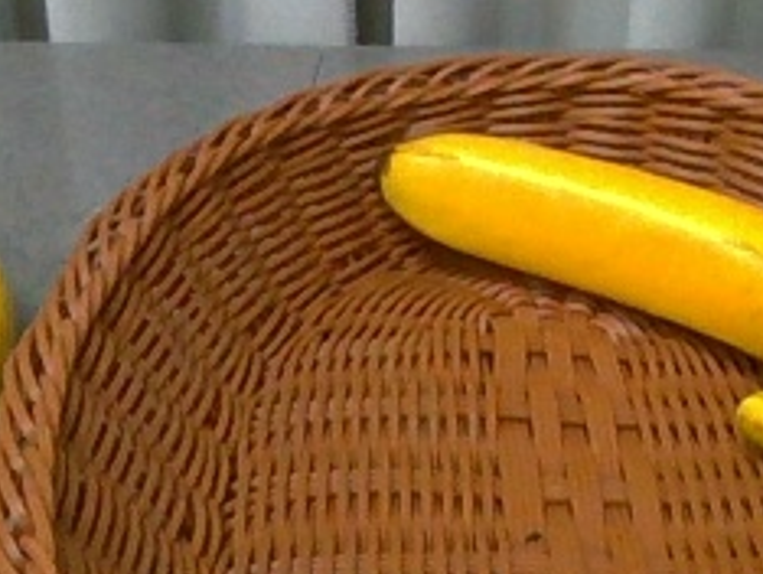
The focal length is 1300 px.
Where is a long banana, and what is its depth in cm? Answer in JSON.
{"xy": [728, 269], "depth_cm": 35.8}
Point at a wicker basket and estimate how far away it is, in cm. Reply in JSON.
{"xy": [379, 539], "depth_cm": 31.9}
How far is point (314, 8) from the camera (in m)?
0.641
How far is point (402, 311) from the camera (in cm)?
40.6
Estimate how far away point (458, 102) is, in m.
0.426
